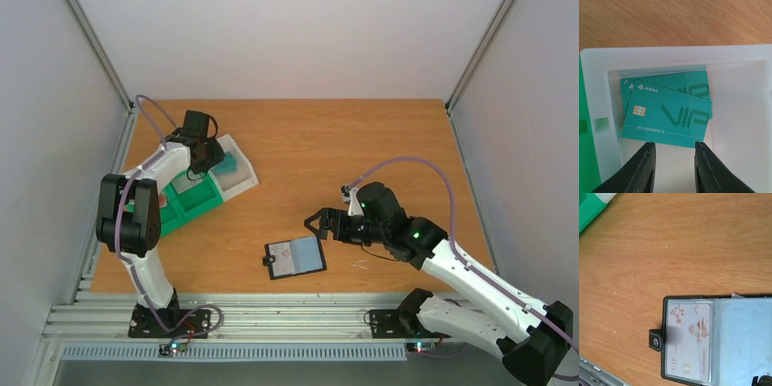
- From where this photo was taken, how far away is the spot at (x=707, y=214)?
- Approximately 29.6 centimeters
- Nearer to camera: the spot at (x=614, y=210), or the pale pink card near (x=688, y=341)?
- The pale pink card near (x=688, y=341)
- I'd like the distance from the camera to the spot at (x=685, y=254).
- Approximately 30.8 centimeters
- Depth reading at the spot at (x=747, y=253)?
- Approximately 26.5 centimeters
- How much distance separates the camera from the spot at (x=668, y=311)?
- Approximately 30.3 centimeters
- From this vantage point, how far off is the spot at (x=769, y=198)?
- Approximately 25.8 centimeters
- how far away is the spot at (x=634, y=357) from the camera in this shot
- Approximately 34.1 centimeters
